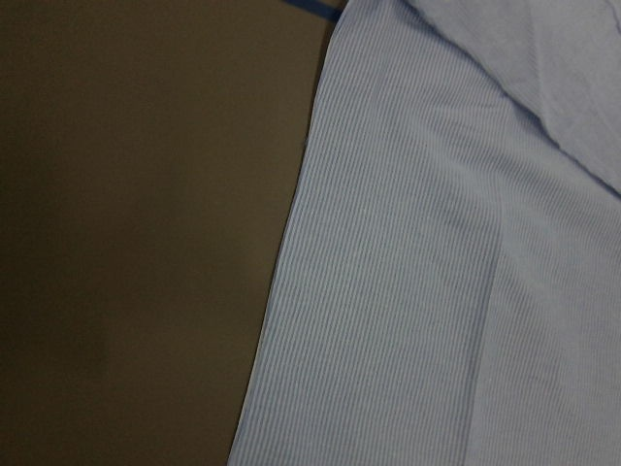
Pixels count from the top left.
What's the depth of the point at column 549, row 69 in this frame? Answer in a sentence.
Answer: From the viewpoint of this photo, the point at column 549, row 69 is 26.5 cm away.
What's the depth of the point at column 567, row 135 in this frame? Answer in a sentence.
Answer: From the viewpoint of this photo, the point at column 567, row 135 is 26.8 cm away.
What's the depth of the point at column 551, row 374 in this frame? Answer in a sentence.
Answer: From the viewpoint of this photo, the point at column 551, row 374 is 25.3 cm away.
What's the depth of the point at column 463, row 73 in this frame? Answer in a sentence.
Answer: From the viewpoint of this photo, the point at column 463, row 73 is 25.1 cm away.
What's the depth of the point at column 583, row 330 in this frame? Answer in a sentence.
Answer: From the viewpoint of this photo, the point at column 583, row 330 is 26.5 cm away.
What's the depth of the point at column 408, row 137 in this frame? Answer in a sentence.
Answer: From the viewpoint of this photo, the point at column 408, row 137 is 23.6 cm away.
